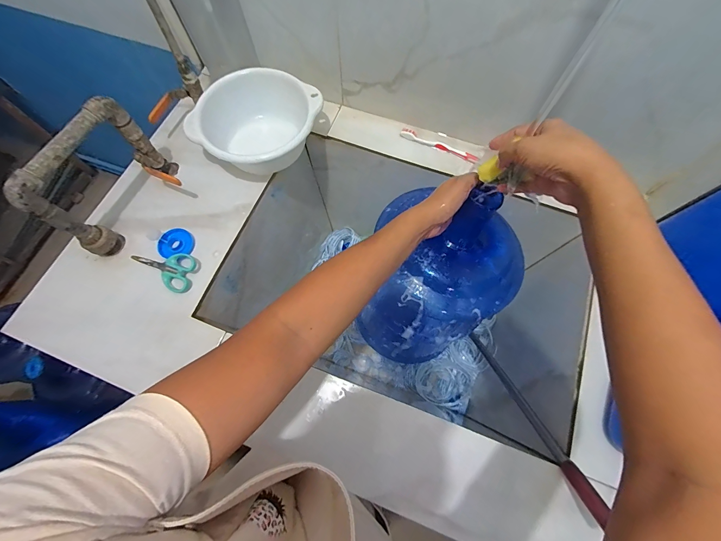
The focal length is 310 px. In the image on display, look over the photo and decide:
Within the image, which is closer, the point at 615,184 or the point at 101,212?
the point at 615,184

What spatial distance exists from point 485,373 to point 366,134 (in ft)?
2.12

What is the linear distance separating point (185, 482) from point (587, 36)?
63.3 centimetres

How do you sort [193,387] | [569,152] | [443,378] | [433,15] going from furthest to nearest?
[443,378] → [433,15] → [569,152] → [193,387]

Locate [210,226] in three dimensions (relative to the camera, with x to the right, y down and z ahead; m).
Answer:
(-0.267, -0.079, 0.551)

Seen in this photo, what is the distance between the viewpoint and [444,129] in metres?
0.59

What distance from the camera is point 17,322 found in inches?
18.97

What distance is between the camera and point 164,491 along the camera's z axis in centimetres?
18.6

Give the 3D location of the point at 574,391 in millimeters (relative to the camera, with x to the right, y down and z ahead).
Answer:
(319, 181, 461)

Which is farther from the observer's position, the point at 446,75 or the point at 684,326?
the point at 446,75

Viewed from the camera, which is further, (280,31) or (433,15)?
(280,31)

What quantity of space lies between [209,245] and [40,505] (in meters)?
0.43

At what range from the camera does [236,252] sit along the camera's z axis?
55.8 centimetres

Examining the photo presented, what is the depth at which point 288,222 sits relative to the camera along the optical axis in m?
0.77

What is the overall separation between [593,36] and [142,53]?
1209 millimetres

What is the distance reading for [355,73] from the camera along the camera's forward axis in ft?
1.87

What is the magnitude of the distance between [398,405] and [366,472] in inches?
3.83

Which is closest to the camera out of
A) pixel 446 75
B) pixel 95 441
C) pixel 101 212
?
pixel 95 441

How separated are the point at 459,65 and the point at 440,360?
66.2 centimetres

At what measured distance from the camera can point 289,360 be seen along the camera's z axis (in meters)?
0.27

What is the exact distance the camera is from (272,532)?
9.20 inches

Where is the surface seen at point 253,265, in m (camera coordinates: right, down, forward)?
(-0.215, -0.009, 0.620)

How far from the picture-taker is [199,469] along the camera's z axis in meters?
0.21
